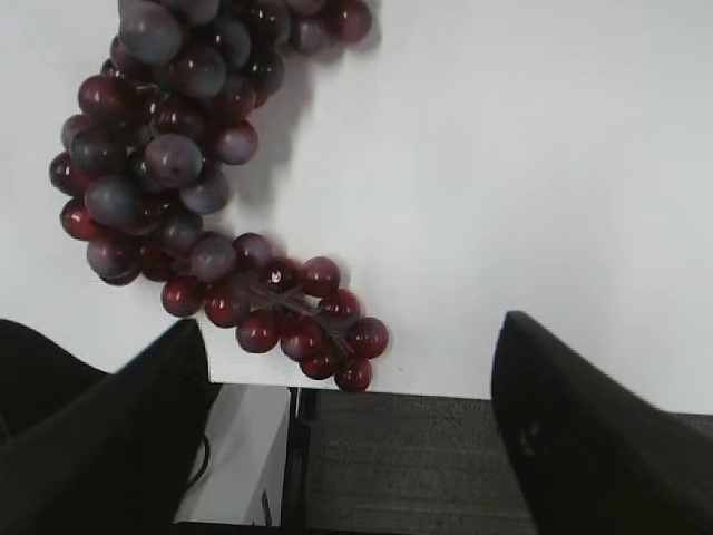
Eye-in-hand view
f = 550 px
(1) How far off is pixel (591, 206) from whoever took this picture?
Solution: 9.7in
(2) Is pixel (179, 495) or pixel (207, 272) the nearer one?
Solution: pixel (179, 495)
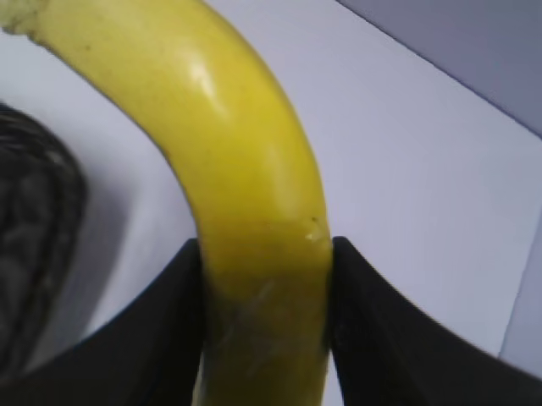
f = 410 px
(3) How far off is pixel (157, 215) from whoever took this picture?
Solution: 10.6in
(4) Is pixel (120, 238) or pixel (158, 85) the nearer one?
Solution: pixel (158, 85)
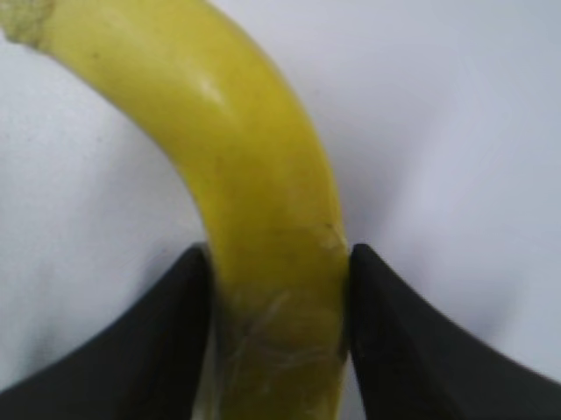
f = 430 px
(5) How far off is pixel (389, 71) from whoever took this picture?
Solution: 4.5in
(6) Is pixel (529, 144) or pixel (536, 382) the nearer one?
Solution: pixel (536, 382)
